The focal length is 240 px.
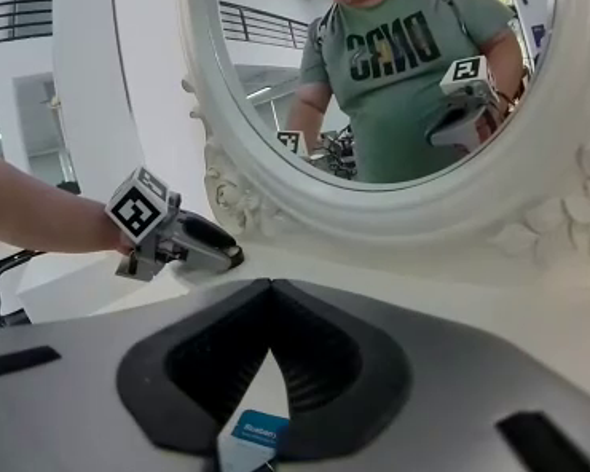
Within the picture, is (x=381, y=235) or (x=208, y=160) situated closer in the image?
(x=381, y=235)

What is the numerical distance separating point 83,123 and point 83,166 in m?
0.159

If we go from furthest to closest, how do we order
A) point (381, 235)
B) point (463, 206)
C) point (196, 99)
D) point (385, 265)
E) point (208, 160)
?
point (208, 160)
point (196, 99)
point (385, 265)
point (381, 235)
point (463, 206)

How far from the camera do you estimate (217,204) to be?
0.436m

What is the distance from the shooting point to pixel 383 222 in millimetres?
244

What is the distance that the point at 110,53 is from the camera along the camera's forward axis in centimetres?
58.2

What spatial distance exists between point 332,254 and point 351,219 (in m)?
0.080

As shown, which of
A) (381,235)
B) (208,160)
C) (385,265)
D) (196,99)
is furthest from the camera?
(208,160)

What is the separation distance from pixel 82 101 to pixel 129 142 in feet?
0.793

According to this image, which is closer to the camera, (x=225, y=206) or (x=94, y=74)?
(x=225, y=206)

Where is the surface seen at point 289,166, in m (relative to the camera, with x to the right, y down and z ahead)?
(-0.007, -0.095, 0.326)

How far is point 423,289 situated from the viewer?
258 millimetres

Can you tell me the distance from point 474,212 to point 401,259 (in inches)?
3.96

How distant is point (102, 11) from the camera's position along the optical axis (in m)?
0.490

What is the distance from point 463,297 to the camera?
230mm

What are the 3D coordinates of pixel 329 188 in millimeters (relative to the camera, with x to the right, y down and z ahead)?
(42, -56, 291)

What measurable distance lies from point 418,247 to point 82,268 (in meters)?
0.993

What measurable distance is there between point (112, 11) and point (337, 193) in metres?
1.136

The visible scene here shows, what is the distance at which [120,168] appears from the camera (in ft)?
2.435

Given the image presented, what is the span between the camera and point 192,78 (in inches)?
12.66

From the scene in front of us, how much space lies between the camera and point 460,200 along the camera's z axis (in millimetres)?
188

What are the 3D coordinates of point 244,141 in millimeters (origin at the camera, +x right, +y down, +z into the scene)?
(-74, -139, 331)
